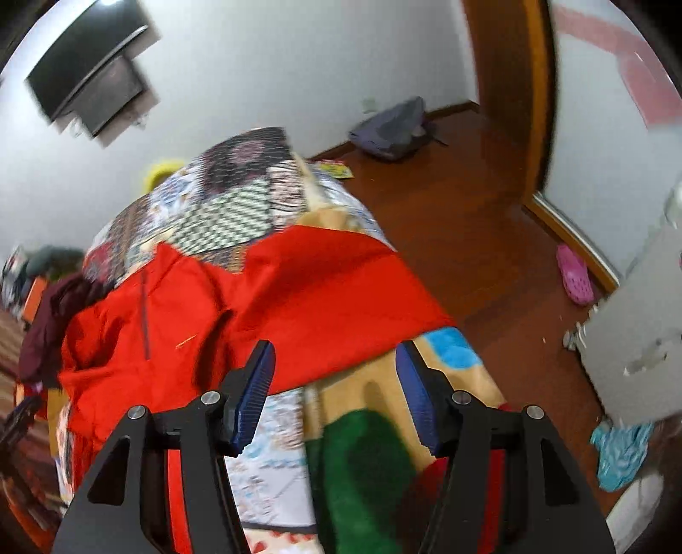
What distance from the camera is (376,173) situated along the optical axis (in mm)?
1288

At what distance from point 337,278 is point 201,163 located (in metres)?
0.61

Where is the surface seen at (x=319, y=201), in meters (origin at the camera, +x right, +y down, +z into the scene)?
(-0.023, -0.148, 0.469)

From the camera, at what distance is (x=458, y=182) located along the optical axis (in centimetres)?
108.5

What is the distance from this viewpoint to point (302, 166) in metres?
0.57

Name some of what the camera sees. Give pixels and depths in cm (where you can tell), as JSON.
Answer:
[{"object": "pink shoe", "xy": [575, 273]}, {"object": "wooden floor", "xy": [469, 222], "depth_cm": 94.3}, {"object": "colourful blanket", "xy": [452, 354], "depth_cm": 19.6}, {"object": "jacket", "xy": [277, 306], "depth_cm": 24.0}]

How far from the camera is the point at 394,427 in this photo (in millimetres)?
155

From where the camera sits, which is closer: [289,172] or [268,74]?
[289,172]

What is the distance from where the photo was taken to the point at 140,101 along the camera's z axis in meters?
0.82

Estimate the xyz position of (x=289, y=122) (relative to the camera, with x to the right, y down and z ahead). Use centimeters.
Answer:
(-24.0, -89.7, 127.2)

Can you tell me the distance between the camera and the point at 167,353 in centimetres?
30.6

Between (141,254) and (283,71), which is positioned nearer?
(141,254)

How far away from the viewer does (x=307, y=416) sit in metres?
0.17

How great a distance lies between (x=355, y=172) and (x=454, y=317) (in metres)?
0.95

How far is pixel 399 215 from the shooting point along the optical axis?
107.5cm

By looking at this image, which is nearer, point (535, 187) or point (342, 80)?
point (535, 187)

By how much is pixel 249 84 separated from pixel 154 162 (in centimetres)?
67.5

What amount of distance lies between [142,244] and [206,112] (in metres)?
0.95
